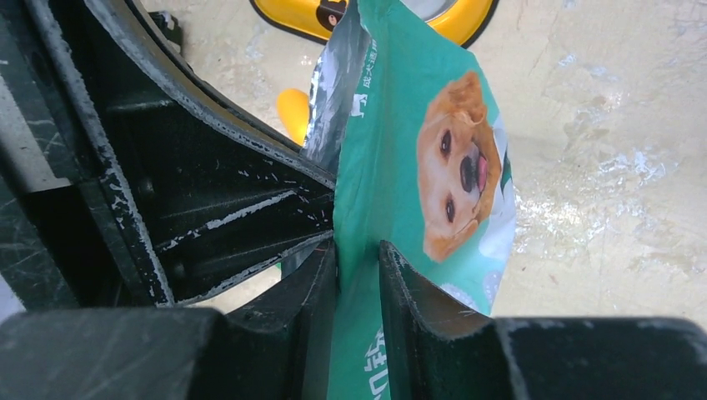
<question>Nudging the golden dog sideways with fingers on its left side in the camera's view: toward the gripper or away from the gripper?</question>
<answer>away from the gripper</answer>
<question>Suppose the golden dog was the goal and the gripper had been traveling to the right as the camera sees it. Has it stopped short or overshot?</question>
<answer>stopped short</answer>
